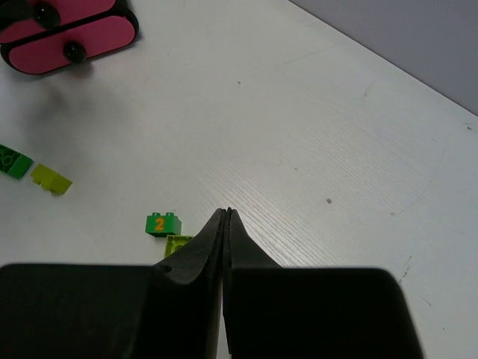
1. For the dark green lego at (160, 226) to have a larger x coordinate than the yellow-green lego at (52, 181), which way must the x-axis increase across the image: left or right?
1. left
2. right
2
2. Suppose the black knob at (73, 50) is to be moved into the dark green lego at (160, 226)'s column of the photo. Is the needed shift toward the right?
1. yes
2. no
1
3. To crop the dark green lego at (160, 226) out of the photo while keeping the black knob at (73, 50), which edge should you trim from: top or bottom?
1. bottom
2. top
1
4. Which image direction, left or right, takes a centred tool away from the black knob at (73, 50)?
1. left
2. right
2
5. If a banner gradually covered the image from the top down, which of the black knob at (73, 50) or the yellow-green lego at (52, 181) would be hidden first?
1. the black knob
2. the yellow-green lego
1
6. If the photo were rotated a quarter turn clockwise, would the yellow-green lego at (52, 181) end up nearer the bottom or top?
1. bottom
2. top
2
